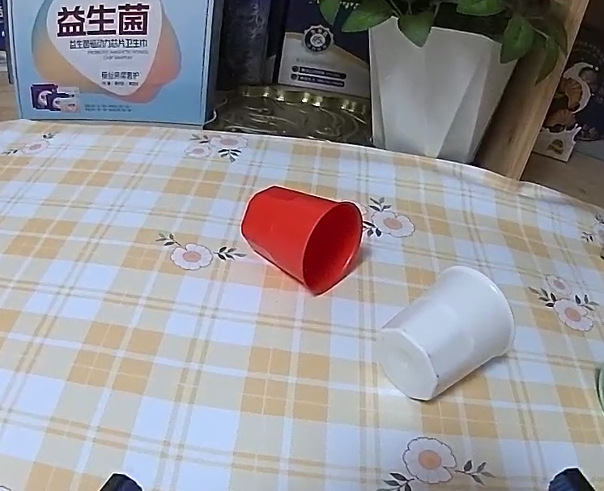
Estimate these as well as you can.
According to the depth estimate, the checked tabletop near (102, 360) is 10.8 in from the camera.
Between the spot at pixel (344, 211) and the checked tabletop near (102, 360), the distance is 7.2 in.
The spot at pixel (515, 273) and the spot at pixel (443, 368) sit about 7.3 in from each other.
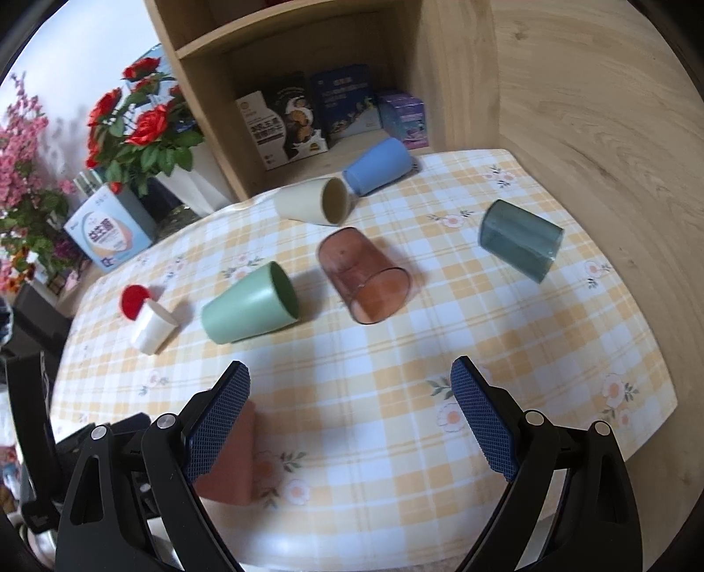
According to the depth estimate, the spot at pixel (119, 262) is 24.3 in from the camera.
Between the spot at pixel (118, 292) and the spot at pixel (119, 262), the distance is 9.2 in.
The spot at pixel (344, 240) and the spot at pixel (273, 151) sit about 18.9 in from each other.
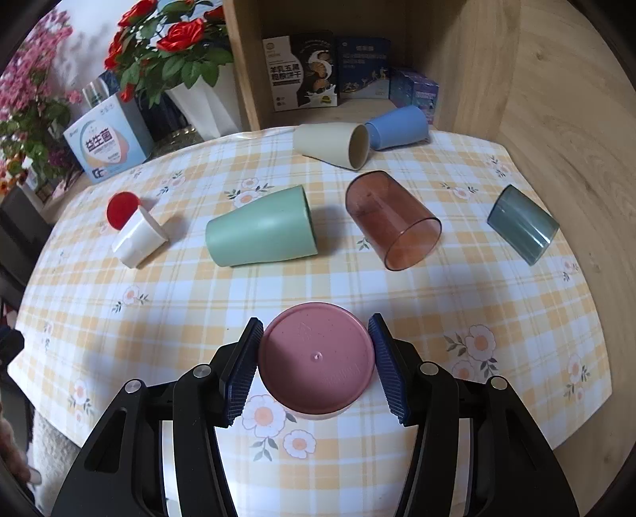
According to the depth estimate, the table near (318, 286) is 9.5 in from the camera.
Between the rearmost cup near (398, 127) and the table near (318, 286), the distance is 11.6 in.
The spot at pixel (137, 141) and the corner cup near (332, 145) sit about 21.6 in from each other.
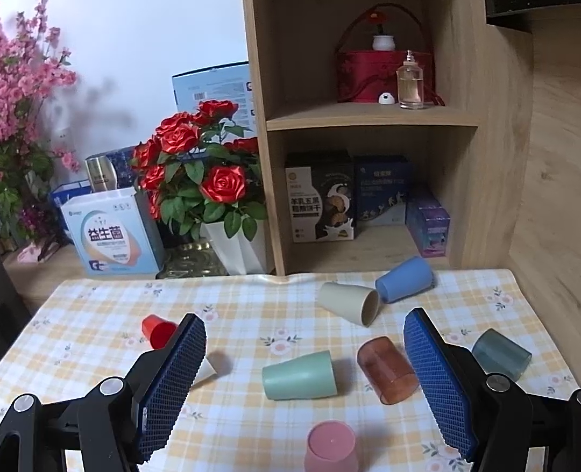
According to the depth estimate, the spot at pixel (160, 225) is 35.9 in from the camera.
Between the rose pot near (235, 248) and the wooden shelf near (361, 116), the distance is 14.8 in.
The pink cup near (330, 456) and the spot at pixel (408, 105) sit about 24.3 in from each other.
